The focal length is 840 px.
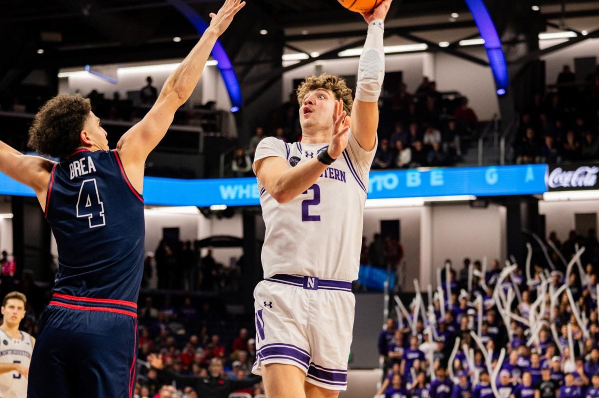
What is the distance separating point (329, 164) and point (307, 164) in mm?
123

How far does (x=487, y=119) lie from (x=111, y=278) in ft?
92.4

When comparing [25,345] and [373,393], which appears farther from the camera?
[373,393]

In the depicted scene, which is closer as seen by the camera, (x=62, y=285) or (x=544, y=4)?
(x=62, y=285)

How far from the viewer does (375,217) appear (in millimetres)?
32062

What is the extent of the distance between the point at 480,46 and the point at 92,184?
28.8 metres

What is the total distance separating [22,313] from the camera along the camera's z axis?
8305mm

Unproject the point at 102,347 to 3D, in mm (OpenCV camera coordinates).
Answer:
(-907, 684, 3873)

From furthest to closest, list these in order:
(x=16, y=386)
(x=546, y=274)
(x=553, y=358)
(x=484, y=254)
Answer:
(x=484, y=254) > (x=546, y=274) > (x=553, y=358) > (x=16, y=386)

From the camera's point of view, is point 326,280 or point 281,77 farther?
point 281,77

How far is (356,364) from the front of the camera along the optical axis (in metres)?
25.6

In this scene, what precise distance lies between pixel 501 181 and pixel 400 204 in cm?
888

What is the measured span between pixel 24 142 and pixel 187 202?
517 cm

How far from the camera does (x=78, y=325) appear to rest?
3.88m

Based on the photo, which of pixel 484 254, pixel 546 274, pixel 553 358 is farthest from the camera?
pixel 484 254

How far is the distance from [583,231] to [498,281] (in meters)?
10.6

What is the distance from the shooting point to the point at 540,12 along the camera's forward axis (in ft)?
94.9

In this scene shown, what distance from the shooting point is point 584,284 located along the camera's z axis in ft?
62.7

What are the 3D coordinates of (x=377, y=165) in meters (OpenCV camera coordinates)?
(2.25, -0.97, 24.17)

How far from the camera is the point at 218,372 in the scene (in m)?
16.7

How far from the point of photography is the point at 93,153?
4.14 metres

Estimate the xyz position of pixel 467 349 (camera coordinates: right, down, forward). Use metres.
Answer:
(3.53, 3.18, 17.69)

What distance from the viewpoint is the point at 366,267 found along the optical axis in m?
25.5
